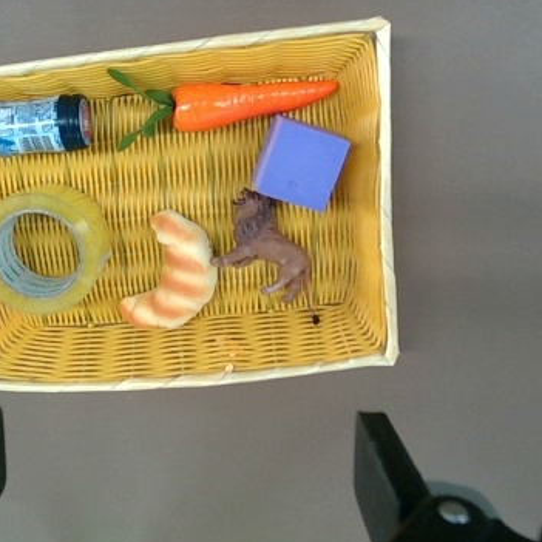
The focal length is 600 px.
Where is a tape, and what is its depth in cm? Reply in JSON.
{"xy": [30, 291], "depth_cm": 53.6}
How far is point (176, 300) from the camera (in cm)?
54.7
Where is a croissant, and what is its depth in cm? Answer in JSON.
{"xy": [187, 281], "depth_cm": 54.0}
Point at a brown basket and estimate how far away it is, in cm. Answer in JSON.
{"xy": [246, 337], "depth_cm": 56.1}
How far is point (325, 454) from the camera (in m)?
0.601
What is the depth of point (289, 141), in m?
0.490
